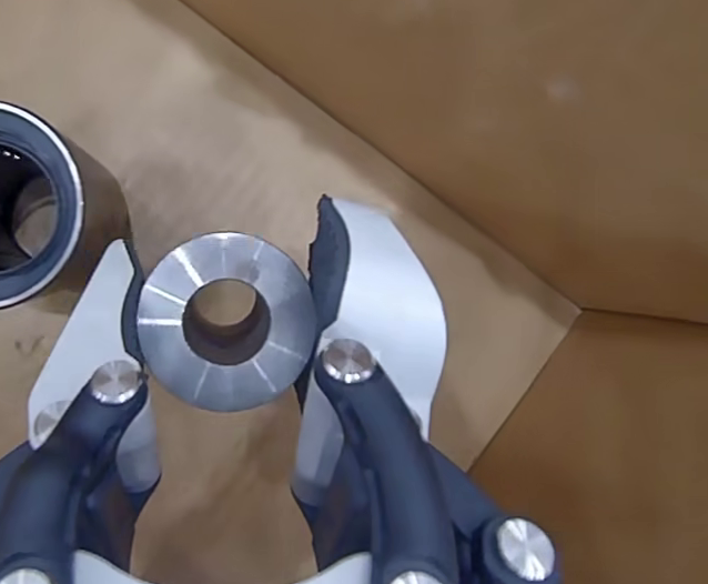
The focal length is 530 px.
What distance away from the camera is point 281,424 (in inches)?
7.81

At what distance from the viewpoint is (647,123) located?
10.7 centimetres

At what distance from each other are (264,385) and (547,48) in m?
0.08

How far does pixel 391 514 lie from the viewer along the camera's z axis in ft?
0.23

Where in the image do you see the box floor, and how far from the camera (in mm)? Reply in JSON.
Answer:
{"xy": [218, 69], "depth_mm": 184}

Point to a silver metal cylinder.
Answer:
[226,334]

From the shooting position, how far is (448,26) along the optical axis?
11.3 cm

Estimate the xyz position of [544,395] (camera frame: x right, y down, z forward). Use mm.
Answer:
(67, 38, 211)

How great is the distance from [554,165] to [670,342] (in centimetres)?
7.5

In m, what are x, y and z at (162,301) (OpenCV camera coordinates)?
(-0.038, 0.002, 0.100)

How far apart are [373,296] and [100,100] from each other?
141 mm

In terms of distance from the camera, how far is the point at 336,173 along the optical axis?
197mm

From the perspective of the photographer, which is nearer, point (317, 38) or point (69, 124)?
point (317, 38)

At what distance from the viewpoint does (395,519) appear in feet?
0.23

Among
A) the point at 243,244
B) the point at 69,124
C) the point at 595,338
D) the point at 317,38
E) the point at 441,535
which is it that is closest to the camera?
the point at 441,535

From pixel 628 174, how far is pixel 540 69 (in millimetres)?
33

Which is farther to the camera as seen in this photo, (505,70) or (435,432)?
(435,432)

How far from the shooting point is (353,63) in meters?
0.15

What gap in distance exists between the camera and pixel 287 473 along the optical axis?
0.20 metres
